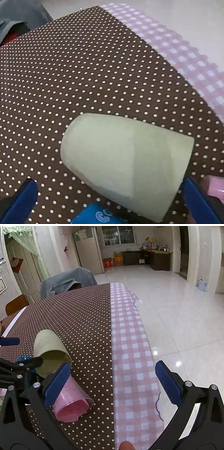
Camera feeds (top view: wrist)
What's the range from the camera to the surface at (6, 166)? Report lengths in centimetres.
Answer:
20.2 centimetres, roughly.
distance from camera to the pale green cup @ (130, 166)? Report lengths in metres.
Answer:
About 0.118 metres from the camera.
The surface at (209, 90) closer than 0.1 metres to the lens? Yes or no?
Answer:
no
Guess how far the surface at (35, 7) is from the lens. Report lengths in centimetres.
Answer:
I'd say 54.2 centimetres.
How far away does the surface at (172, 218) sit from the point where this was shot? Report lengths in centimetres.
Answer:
Depth: 14.9 centimetres.
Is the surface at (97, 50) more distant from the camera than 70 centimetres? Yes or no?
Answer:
no
